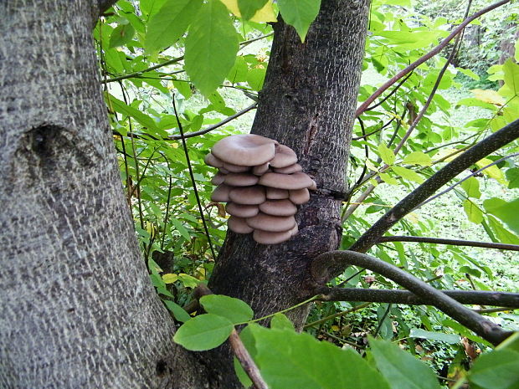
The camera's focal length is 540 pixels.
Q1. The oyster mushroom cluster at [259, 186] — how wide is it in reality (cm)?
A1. Just about 18.5 cm.

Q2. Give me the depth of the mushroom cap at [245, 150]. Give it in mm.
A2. Its depth is about 820 mm.

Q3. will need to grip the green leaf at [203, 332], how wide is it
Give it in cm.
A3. My estimate is 4.2 cm.

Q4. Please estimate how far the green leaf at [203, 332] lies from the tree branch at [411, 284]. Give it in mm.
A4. roughly 268 mm

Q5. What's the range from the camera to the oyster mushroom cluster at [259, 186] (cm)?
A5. Depth: 88.4 cm.

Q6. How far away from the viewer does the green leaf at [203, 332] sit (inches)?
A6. Roughly 26.0 in.

